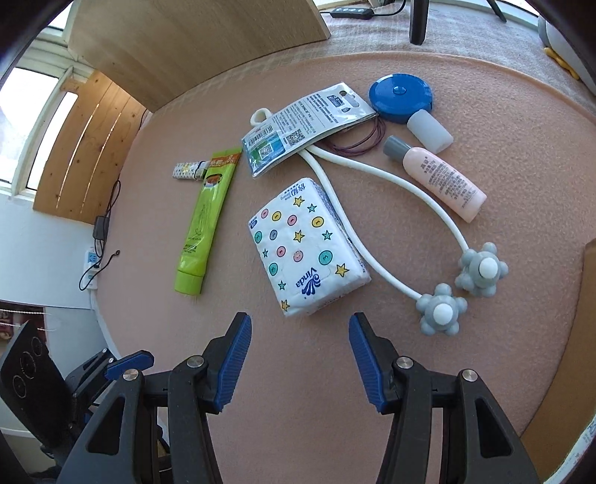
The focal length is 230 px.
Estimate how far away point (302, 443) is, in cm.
14.0
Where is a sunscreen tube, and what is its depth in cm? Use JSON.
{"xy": [218, 177], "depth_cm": 21.2}
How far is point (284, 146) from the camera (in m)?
0.157
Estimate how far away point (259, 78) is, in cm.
22.9
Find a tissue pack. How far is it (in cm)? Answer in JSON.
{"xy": [311, 263], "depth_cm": 12.7}
